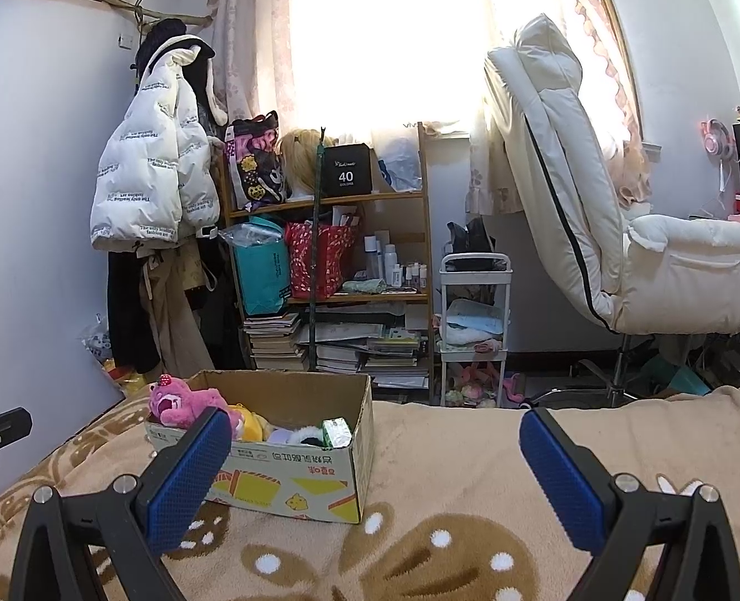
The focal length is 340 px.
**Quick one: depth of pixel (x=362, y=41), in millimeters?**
1053

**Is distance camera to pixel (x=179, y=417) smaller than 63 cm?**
yep

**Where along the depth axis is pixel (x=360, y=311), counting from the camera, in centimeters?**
121.7

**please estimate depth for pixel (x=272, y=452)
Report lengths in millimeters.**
284

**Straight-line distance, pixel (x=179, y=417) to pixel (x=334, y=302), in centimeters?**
90.2

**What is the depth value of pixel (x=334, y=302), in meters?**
1.195

